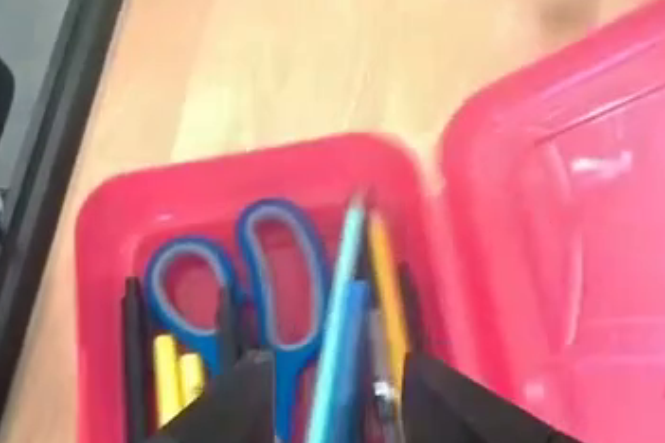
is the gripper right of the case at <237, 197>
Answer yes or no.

Yes

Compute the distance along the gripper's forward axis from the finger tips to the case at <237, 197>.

Approx. 167 mm

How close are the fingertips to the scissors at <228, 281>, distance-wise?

Approx. 146 mm

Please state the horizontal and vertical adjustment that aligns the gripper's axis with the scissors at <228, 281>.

Left by 30 mm and down by 28 mm

